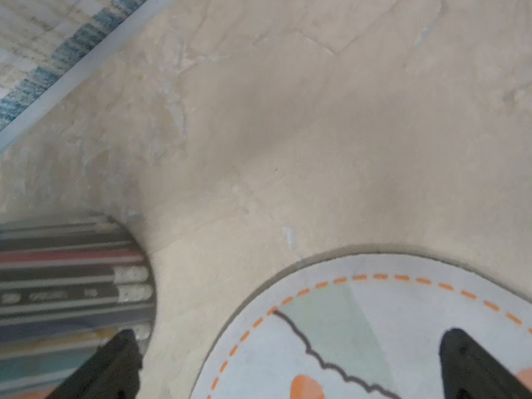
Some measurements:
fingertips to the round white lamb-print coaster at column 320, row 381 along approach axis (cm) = 2.3
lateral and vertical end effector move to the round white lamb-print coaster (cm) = right by 1.2, down by 4.8
